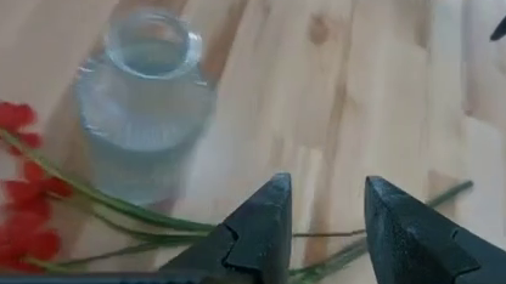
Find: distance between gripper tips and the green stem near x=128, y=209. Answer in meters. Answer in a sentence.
Measured at the fingertips, my distance to the green stem near x=128, y=209 is 0.157 meters.
